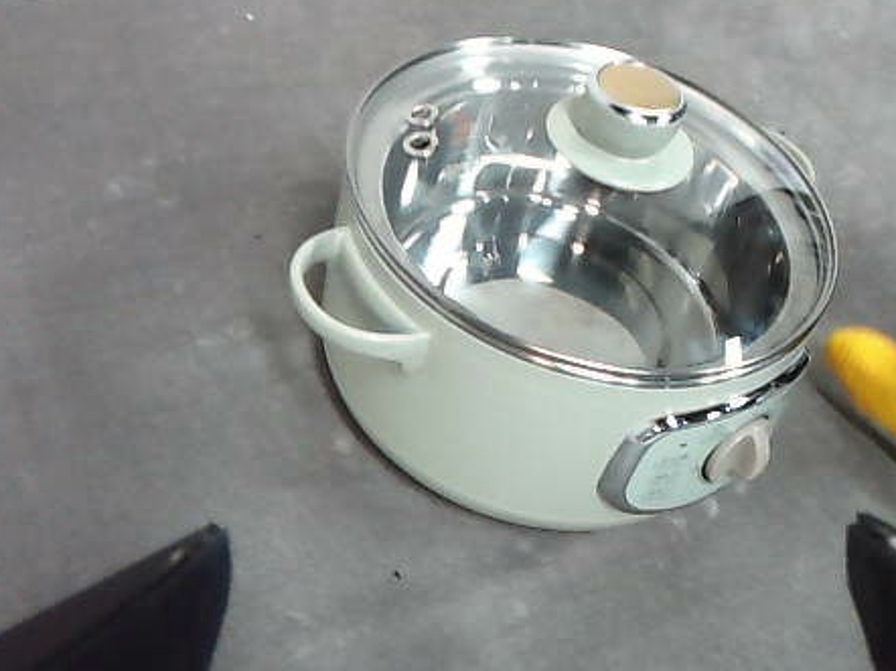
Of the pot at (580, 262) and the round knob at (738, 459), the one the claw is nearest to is the round knob.
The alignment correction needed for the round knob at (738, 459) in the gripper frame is 9.1 cm to the right and 11.6 cm down.
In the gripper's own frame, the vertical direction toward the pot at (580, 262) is down.
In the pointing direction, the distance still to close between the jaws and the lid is 43.0 cm.
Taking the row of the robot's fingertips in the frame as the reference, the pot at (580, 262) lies above it.
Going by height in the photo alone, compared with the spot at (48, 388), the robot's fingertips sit lower.
